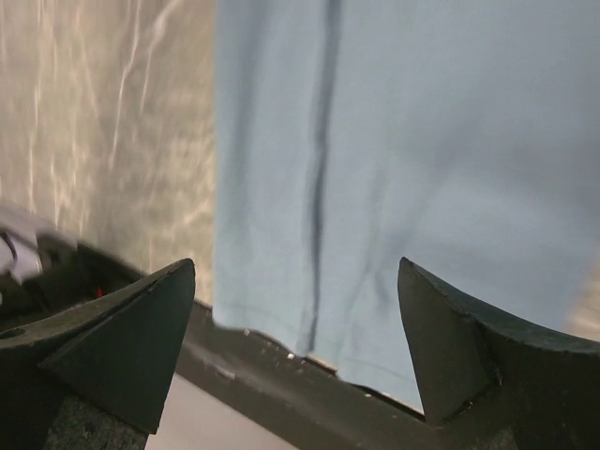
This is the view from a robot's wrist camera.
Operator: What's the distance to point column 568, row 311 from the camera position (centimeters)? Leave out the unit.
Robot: 22.4
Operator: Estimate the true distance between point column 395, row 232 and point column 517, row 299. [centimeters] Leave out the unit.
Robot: 8.9
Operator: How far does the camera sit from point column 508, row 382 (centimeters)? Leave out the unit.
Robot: 6.6
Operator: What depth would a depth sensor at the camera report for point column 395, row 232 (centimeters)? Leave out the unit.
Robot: 26.3
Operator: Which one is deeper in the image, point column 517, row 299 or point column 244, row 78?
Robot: point column 244, row 78
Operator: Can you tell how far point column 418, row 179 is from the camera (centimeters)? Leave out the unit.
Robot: 24.4
